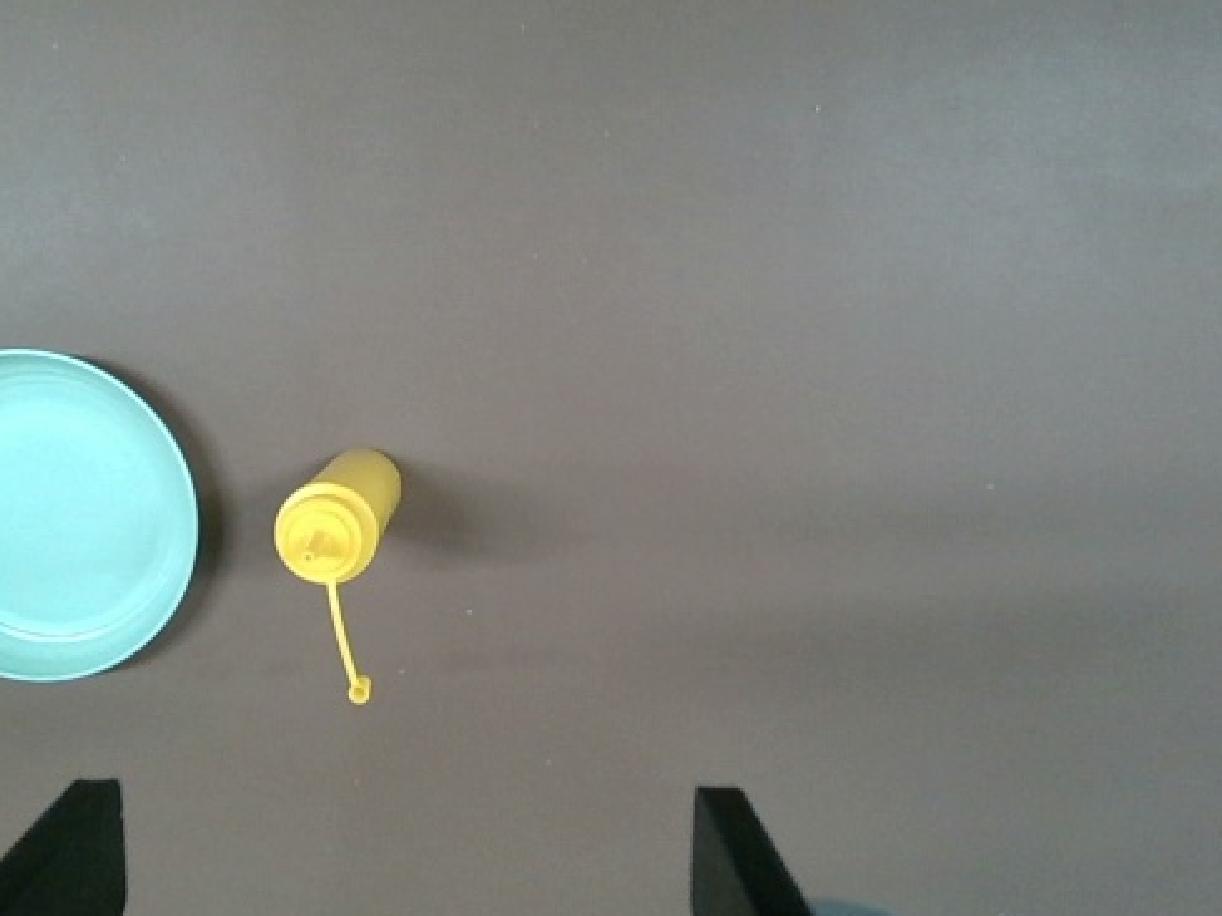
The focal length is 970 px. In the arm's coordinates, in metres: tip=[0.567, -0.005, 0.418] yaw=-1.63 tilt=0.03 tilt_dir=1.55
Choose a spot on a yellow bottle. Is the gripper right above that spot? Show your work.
Yellow bottle: at (332, 523)
Where the gripper would land: (473, 472)
Error right in the image ≈ -0.059 m
Error up in the image ≈ -0.002 m
Image right, in the arm's axes = (cos(yaw), sin(yaw)) = (cos(-1.63), sin(-1.63)) = (-0.059, -0.998)
Image up, in the arm's axes = (-sin(yaw), cos(yaw)) = (0.998, -0.059)
Move = error right * image right + error up * image up = -0.059 * (-0.059, -0.998) + (-0.002) * (0.998, -0.059) = (0.001, 0.059) m
Target = tip + move = (0.567, -0.005) + (0.001, 0.059) = (0.568, 0.054) m
Length of the move = sqrt(0.001^2 + 0.059^2) = 0.059 m
Lined up (within 0.02 m)? 0.059 >= 0.02, so no
